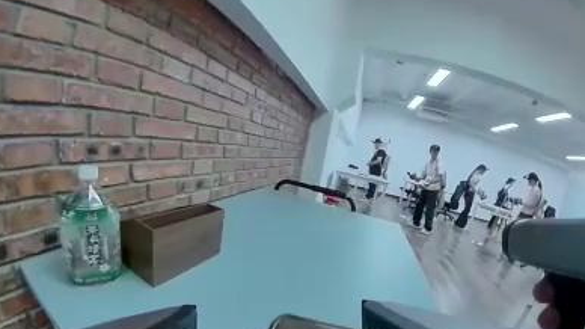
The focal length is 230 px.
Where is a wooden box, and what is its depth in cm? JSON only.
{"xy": [174, 243], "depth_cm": 37.1}
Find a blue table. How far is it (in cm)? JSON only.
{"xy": [294, 245], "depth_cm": 64.3}
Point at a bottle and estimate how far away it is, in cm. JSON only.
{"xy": [91, 234], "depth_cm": 28.5}
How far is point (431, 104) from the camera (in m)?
5.160
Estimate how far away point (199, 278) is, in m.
0.410
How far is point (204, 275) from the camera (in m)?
0.423
